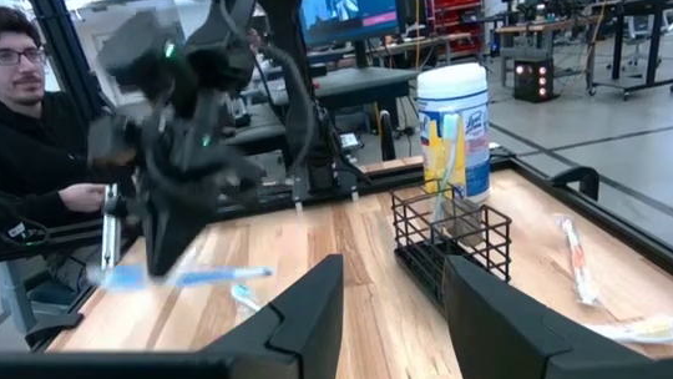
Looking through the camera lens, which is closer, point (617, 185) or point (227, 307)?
point (227, 307)

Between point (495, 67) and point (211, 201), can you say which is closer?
point (211, 201)

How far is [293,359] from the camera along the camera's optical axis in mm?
58

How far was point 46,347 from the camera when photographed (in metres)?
0.50

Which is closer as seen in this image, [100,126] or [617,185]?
[100,126]

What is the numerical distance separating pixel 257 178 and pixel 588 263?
1.286 ft

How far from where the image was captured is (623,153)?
2.87 meters

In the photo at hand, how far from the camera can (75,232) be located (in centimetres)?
79.4

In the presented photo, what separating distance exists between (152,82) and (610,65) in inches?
237.48

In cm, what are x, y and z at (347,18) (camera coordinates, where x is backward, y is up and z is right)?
(-119.1, 49.9, 3.3)

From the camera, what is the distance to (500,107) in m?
4.69

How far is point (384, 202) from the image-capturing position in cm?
72.2

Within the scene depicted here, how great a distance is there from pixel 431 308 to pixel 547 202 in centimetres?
30.7

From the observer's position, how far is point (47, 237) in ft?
2.60

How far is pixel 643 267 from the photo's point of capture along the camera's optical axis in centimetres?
43.3

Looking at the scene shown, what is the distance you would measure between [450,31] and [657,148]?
2.62 m

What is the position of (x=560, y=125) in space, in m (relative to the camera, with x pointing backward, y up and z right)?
(-3.729, 0.609, 2.125)
